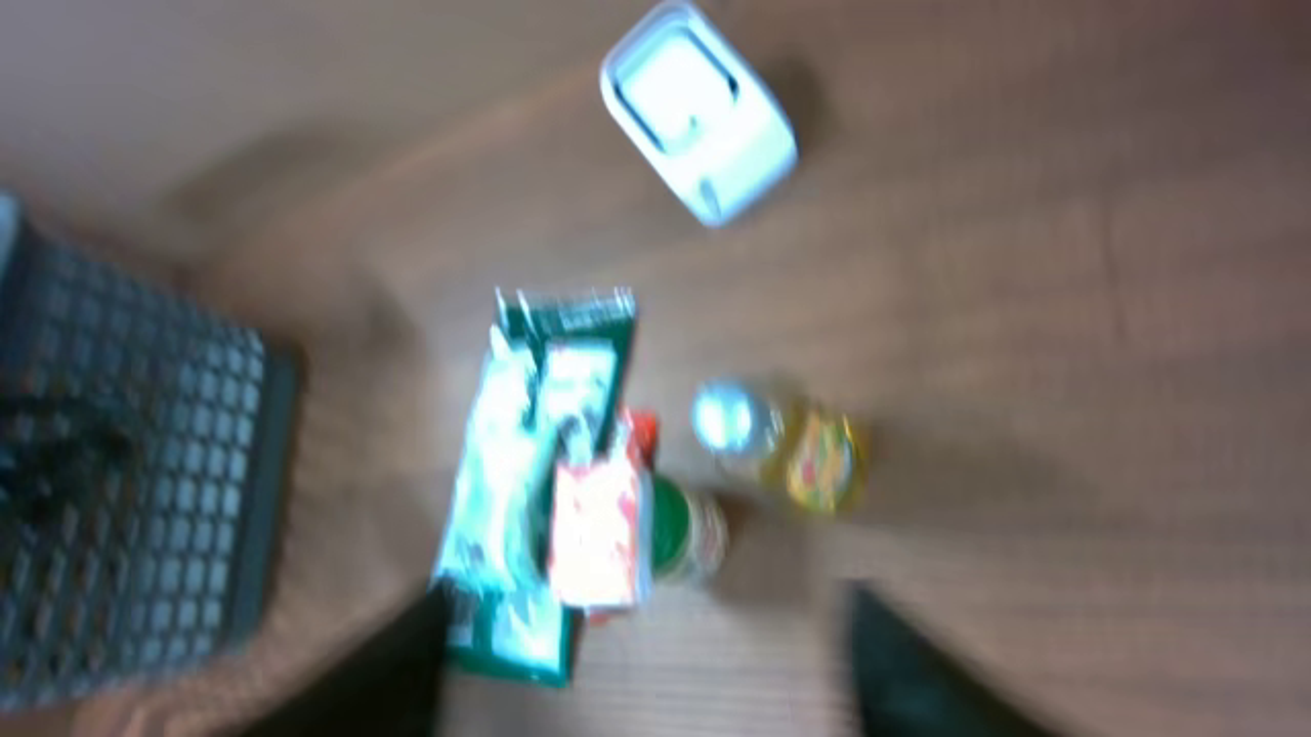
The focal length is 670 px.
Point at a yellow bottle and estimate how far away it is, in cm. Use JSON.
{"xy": [785, 443], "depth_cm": 30.7}
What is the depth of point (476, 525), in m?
0.492
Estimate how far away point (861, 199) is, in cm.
46.0
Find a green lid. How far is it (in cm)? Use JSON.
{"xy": [670, 521], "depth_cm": 37.4}
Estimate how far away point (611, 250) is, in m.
0.562
